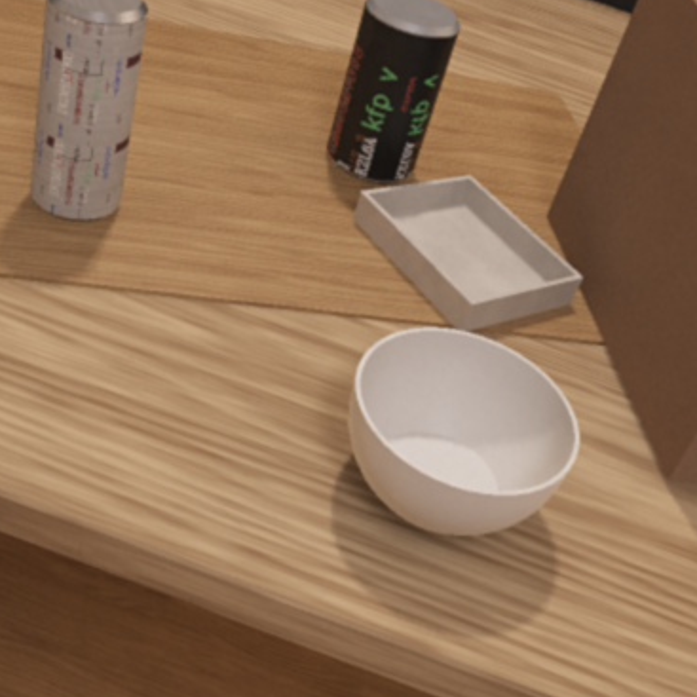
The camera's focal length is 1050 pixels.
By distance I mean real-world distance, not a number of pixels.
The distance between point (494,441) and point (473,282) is 151 mm.
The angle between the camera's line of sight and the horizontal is 39 deg.
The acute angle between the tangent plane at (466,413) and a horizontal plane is 55 deg.
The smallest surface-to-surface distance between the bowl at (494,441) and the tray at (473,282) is 75 mm.
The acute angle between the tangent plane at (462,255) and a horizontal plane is 0 deg.
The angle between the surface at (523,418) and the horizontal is 71 deg.
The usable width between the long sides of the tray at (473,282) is 90 mm.
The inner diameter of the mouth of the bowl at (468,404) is 106 mm.
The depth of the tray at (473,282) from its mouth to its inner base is 19 mm.
